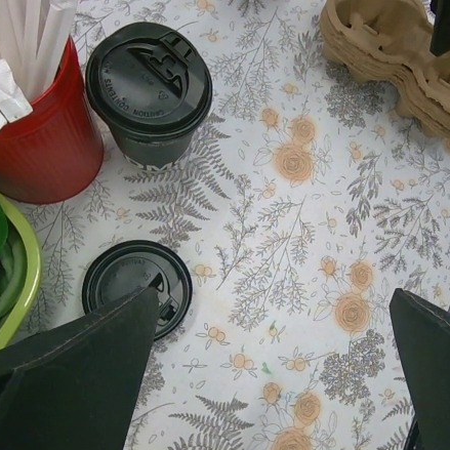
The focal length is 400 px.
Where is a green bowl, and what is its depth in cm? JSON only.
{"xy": [13, 322], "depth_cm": 26.6}
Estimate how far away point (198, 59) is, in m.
0.294
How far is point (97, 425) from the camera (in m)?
0.102
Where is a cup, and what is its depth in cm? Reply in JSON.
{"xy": [45, 156], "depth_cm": 27.8}
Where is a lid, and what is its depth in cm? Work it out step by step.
Pixel: (134, 266)
Opposite edges: (90, 266), (188, 304)
Apparent size = √((188 − 90)² + (304 − 266)²) = 105 px
Real size ≈ 9.1 cm
Distance from the camera = focal length × real size ÷ apparent size = 400 × 9.1 ÷ 105 = 34.7 cm
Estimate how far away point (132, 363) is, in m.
0.125
